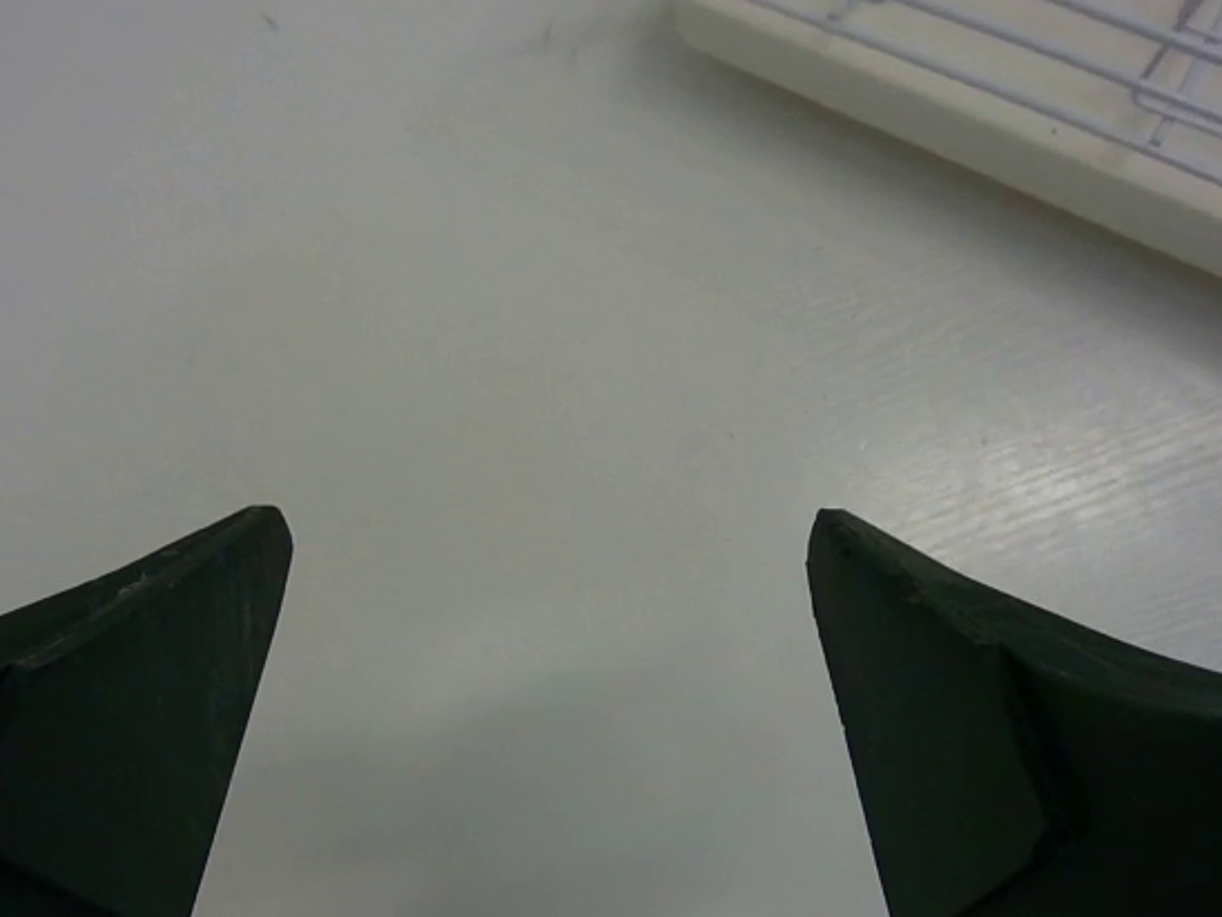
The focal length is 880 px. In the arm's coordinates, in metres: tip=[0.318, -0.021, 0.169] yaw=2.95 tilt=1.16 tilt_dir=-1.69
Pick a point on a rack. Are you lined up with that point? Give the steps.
Rack: at (995, 81)
Where the gripper would land if lowered straight down: (646, 601)
Offset right in the picture ≈ 0.125 m
Offset up in the picture ≈ 0.162 m
Picture right, in the arm's axes = (cos(yaw), sin(yaw)) = (cos(2.95), sin(2.95)) = (-0.982, 0.190)
Picture up, in the arm's axes = (-sin(yaw), cos(yaw)) = (-0.190, -0.982)
Move = offset right * picture right + offset up * picture up = 0.125 * (-0.982, 0.190) + 0.162 * (-0.190, -0.982) = (-0.154, -0.135) m
New position = tip + move = (0.318, -0.021) + (-0.154, -0.135) = (0.164, -0.156) m
Length of the move = sqrt((-0.154)^2 + (-0.135)^2) = 0.205 m
Lined up (within 0.02 m)? 0.205 >= 0.02, so no
